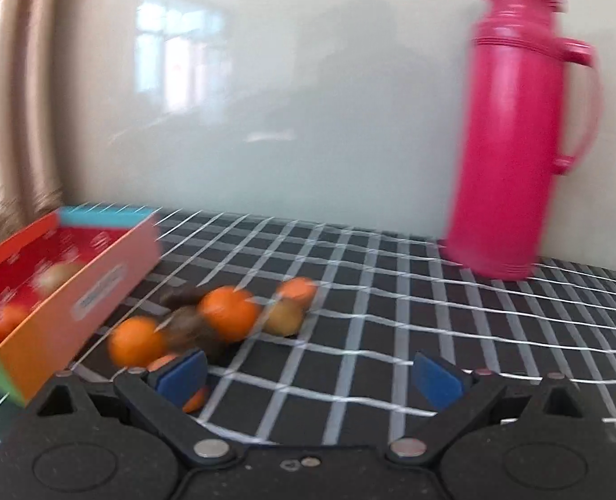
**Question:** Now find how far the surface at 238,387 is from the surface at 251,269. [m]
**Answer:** 0.163

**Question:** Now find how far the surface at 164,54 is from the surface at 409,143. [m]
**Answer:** 0.427

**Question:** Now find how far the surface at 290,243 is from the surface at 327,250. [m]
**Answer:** 0.047

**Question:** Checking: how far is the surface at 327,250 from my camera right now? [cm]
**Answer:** 40.4

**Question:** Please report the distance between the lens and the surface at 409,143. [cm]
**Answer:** 43.9

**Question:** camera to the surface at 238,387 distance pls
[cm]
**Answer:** 20.6

